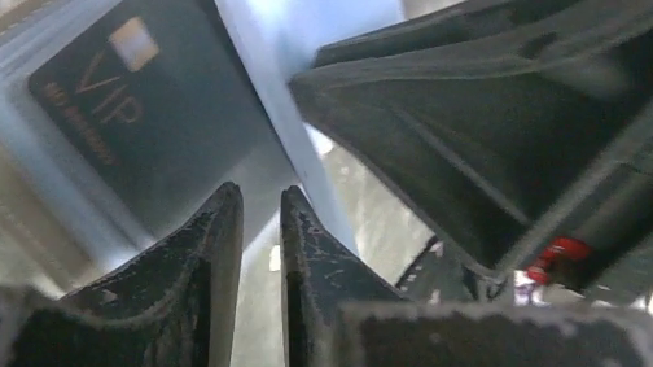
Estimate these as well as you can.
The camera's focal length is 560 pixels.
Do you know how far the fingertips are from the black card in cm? 4.2 cm
